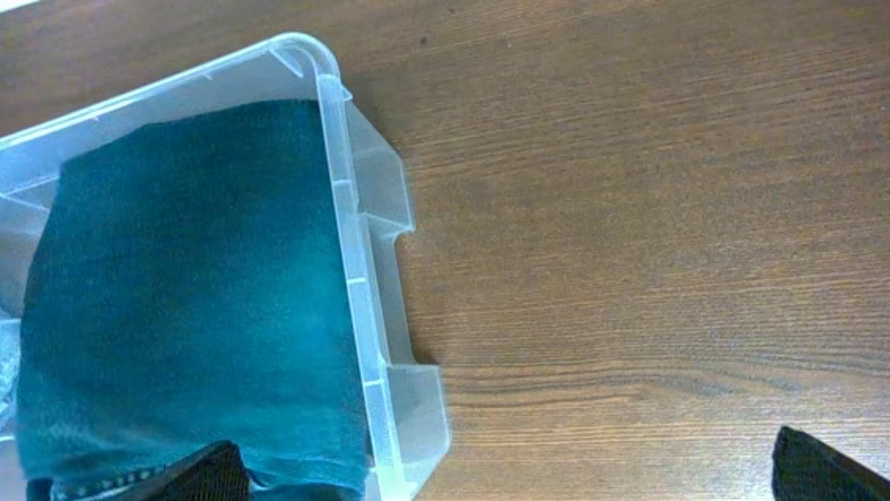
Input: Distance, please: fingertips to the jeans located at [192, 284].
A. 38.5 centimetres
B. 25.5 centimetres
Output: B. 25.5 centimetres
